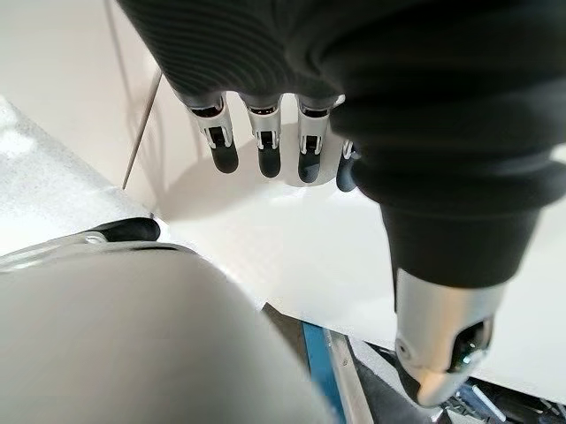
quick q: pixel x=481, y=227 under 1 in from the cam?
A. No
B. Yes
A

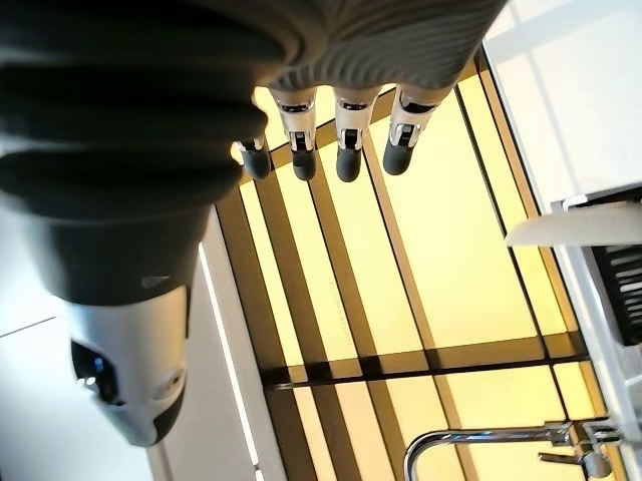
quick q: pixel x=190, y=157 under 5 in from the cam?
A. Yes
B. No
A

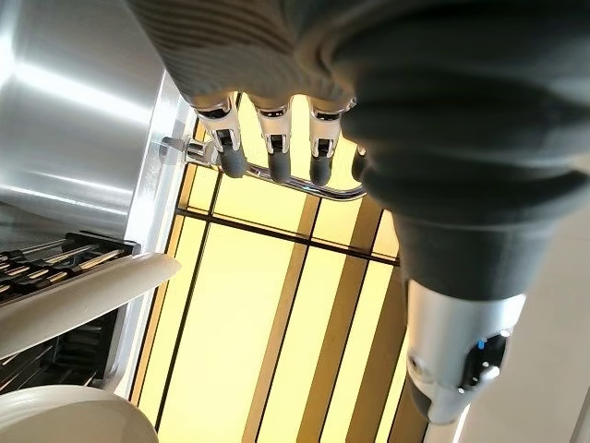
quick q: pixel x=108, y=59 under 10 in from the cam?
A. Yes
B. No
B

